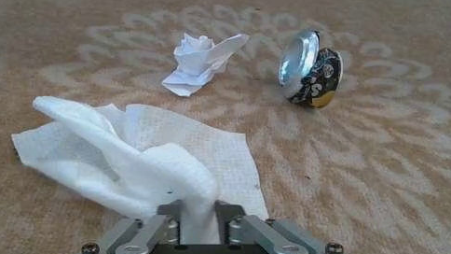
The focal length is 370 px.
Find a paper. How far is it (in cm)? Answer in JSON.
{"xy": [143, 158], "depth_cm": 22.1}
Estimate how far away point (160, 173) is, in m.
0.22
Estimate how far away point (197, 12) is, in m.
0.50
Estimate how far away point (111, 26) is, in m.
0.44
